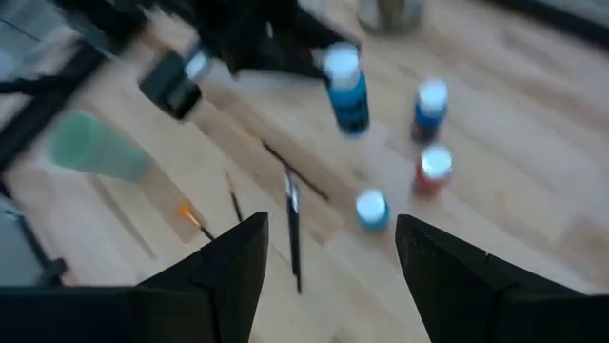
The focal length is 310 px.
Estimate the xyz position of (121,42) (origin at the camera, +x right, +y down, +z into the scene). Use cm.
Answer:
(-35.8, -25.4, 59.5)

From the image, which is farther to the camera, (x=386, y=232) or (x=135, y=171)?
(x=135, y=171)

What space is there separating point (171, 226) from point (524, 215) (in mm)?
462

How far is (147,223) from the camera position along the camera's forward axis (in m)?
0.473

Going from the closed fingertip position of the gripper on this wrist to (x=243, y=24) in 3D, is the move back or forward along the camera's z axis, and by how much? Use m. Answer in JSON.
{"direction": "forward", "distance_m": 0.096}

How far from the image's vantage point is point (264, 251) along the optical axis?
9.9 cm

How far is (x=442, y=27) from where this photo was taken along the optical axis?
0.435 m

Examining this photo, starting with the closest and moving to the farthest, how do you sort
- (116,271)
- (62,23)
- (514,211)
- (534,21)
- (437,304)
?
(437,304), (514,211), (534,21), (116,271), (62,23)

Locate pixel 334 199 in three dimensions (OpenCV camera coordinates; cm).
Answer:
(3.8, 3.5, 40.6)

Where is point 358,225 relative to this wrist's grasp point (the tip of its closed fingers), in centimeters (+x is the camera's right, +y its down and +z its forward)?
(5.6, 4.7, 28.0)

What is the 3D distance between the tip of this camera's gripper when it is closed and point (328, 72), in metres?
0.149

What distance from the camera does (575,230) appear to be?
1.076 feet

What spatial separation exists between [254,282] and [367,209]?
0.720 ft

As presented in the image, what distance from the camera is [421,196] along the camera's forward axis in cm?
37.8

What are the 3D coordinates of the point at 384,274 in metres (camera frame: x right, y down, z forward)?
(0.095, 0.121, 0.366)

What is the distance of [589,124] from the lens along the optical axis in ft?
1.156

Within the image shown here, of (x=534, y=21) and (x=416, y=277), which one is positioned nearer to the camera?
(x=416, y=277)

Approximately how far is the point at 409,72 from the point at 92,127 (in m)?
0.449

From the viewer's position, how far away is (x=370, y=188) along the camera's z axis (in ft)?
1.307

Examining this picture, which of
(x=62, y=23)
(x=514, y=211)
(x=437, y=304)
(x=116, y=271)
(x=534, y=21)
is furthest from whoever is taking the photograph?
(x=62, y=23)

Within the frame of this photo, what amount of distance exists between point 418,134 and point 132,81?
513 mm

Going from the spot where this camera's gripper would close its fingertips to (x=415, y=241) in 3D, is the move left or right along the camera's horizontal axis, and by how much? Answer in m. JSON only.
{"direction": "right", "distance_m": 0.021}

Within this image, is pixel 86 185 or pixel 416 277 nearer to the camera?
pixel 416 277

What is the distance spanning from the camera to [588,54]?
1.225 feet

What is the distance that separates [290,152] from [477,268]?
384 millimetres

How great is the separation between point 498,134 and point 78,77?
72.1 centimetres

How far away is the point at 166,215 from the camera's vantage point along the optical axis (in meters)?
0.468
